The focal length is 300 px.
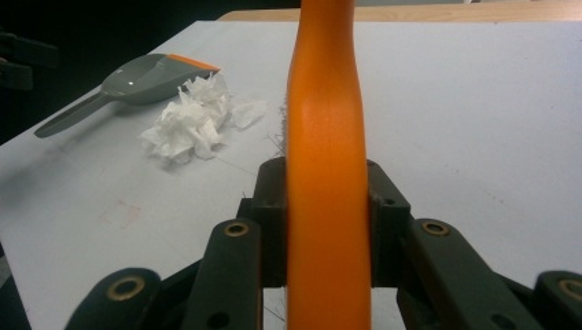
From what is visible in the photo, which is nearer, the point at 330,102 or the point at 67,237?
the point at 330,102

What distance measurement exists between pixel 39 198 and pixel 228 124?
24.6 cm

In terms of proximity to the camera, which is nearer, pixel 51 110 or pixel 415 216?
pixel 415 216

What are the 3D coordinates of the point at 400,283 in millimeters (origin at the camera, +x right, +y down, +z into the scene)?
(29, 31, 78)

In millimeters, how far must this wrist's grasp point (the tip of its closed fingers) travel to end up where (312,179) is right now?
33

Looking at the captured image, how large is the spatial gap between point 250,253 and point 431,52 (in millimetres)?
347

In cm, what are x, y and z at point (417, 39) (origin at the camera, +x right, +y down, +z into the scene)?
(15.5, -15.3, 35.9)

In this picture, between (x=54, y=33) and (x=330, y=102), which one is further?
(x=54, y=33)

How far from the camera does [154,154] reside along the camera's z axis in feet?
1.14

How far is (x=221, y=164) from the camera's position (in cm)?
30.0

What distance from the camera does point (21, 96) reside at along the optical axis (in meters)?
0.51

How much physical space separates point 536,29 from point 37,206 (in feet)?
1.90

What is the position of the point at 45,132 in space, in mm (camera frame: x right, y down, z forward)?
(-366, -50, 444)

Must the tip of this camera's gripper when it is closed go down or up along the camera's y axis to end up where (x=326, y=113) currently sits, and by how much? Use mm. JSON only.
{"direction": "up", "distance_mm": 23}

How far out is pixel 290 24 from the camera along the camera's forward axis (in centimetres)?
50.7

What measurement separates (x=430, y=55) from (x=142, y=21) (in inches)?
22.94

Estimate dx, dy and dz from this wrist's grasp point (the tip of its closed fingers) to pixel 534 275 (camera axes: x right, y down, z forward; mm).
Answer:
(122, 51, 46)

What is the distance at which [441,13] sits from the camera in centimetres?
42.7

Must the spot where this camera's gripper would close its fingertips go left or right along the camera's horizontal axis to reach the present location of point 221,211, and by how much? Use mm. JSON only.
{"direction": "left", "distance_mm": 67}

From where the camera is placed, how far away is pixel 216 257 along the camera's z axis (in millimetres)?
62

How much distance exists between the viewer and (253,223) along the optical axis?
74mm

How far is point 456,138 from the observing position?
238 millimetres

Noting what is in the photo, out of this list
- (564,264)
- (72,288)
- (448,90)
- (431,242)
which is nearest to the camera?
(431,242)

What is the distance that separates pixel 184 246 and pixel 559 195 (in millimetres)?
263

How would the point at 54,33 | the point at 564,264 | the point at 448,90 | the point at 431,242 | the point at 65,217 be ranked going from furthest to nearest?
1. the point at 54,33
2. the point at 65,217
3. the point at 448,90
4. the point at 564,264
5. the point at 431,242

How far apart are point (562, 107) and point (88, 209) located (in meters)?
0.44

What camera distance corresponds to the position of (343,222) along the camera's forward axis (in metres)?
0.08
